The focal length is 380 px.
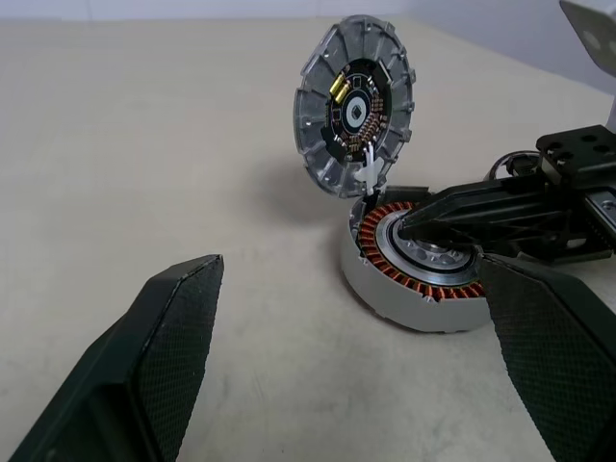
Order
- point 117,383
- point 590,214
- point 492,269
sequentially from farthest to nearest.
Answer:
point 590,214 > point 492,269 > point 117,383

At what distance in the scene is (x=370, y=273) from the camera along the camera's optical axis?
13.6cm

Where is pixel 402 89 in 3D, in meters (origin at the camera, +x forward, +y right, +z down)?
(0.159, 0.041, -0.063)

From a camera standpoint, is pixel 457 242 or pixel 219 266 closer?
pixel 219 266

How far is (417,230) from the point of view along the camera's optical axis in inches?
5.85

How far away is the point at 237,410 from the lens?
0.108 m

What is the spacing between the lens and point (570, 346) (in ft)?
0.210

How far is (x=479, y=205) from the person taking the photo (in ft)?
0.476

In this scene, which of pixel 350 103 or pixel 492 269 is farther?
pixel 350 103

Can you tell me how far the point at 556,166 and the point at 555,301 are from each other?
0.303ft

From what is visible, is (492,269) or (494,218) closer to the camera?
(492,269)

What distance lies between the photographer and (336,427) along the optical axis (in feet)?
0.357

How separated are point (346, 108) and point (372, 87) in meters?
0.015

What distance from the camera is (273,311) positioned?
140mm

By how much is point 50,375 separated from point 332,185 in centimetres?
11.2

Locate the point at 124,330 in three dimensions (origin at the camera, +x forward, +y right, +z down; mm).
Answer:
(62, -30, 16)

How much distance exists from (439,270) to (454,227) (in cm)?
2.0

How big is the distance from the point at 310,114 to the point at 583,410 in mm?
111

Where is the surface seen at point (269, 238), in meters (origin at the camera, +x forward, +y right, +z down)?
(0.170, -0.016, 0.000)

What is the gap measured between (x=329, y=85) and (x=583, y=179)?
97mm

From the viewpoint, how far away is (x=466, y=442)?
0.349 ft

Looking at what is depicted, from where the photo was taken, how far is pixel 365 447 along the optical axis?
0.345 feet

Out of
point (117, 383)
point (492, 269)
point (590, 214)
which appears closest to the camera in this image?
point (117, 383)
